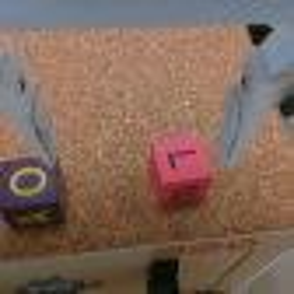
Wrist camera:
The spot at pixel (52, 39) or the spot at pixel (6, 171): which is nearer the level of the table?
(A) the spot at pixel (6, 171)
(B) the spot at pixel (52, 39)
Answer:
B
